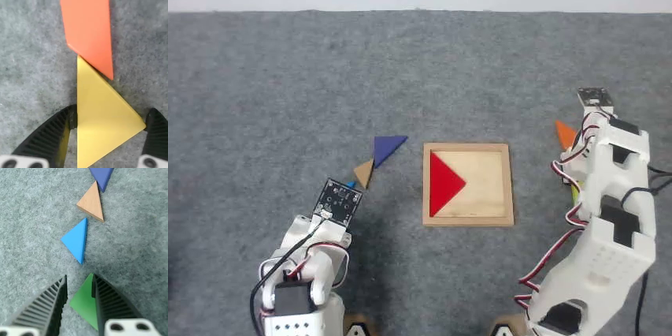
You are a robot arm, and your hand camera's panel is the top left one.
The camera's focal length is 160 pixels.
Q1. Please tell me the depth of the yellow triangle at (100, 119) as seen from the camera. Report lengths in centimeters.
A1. 11.1 centimeters

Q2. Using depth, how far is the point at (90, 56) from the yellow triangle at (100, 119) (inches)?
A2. 1.8 inches

